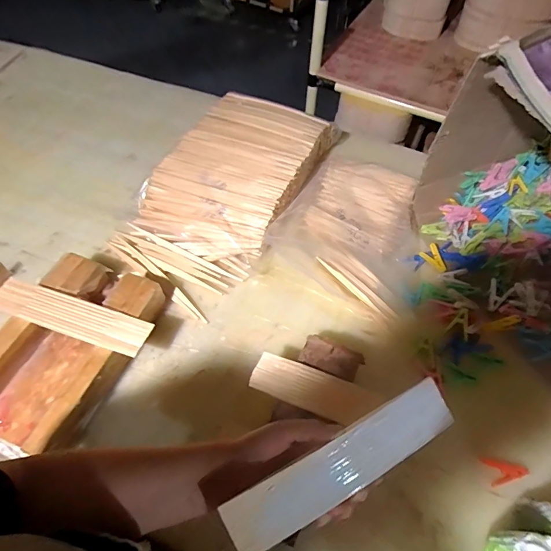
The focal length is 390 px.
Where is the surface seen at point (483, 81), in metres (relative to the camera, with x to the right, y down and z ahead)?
(0.294, -0.273, 0.551)

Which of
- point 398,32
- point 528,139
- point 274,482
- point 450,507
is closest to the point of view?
point 274,482

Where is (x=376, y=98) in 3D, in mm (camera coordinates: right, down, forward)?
(246, -433, 952)

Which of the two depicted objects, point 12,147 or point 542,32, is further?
point 12,147

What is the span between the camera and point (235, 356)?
606 mm

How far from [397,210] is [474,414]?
1.173ft

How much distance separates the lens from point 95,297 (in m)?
0.621

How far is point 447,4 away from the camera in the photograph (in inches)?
41.01

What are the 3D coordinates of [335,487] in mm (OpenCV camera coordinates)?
(54, 192, 353)

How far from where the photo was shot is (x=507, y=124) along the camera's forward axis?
672 mm

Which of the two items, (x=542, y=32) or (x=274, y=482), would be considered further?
(x=542, y=32)

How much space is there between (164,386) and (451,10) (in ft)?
4.090

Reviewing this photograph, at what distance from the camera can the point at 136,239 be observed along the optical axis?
70.4 cm

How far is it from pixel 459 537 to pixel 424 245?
463 mm

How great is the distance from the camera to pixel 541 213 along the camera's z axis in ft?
2.349

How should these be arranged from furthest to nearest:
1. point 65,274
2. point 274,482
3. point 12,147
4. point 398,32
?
point 398,32 → point 12,147 → point 65,274 → point 274,482

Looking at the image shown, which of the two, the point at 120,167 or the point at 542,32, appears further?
the point at 120,167

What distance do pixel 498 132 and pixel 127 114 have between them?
2.656 feet

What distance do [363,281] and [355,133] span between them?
0.525m

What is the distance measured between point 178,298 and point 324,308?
24.5 cm

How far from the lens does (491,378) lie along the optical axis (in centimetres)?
58.8

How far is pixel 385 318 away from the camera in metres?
0.644

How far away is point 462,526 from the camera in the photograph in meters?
0.490
